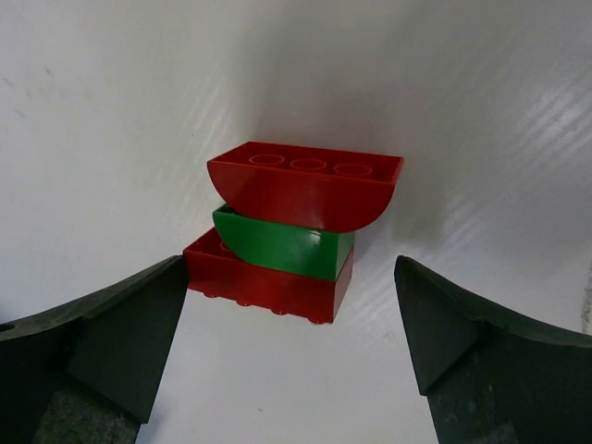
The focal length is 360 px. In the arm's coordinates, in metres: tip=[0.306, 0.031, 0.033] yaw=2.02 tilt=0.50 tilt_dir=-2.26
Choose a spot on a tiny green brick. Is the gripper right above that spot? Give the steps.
Tiny green brick: pixel (307, 252)
Spot straight below the gripper: (289, 265)
Offset right in the image ~ 0.011 m
Offset up in the image ~ 0.018 m
Image right, in the arm's axes = (cos(yaw), sin(yaw)) = (cos(2.02), sin(2.02)) = (-0.434, 0.901)
Image up, in the arm's axes = (-sin(yaw), cos(yaw)) = (-0.901, -0.434)
Move = offset right * image right + offset up * image up = 0.011 * (-0.434, 0.901) + 0.018 * (-0.901, -0.434) = (-0.021, 0.002) m
Target = tip + move = (0.306, 0.031) + (-0.021, 0.002) = (0.285, 0.033) m
Distance to move = sqrt((-0.021)**2 + 0.002**2) = 0.021 m
Lined up (within 0.02 m)? 0.021 >= 0.02, so no
